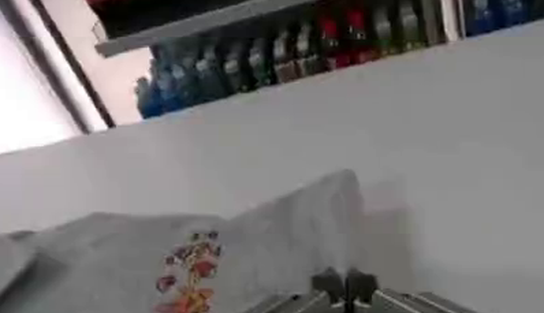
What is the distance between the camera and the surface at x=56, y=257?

It's 0.349 m away.

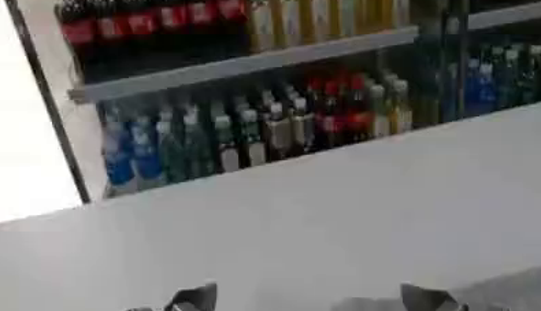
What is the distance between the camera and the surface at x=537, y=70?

It's 1.332 m away.

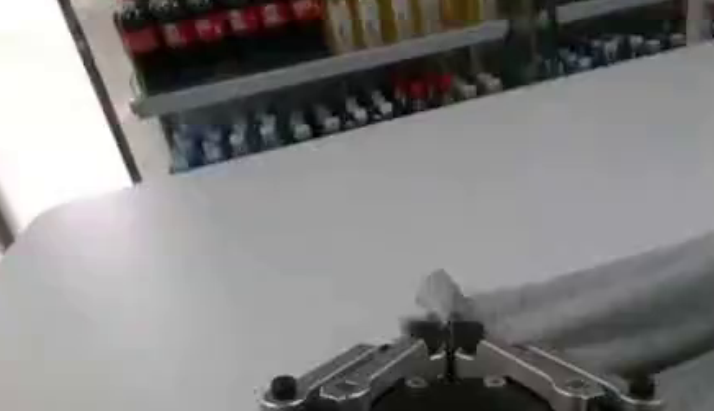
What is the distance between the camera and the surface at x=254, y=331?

It's 0.290 m away.

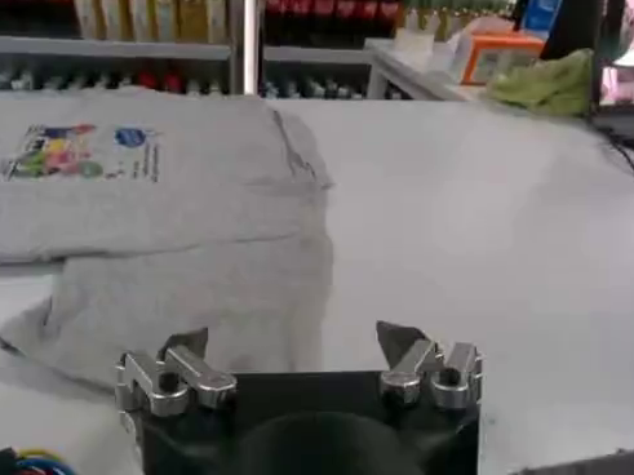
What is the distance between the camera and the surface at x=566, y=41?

It's 1.210 m away.

